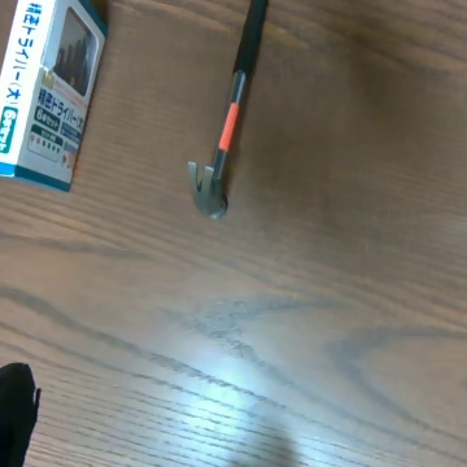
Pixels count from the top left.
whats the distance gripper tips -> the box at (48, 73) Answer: ~9.7 inches
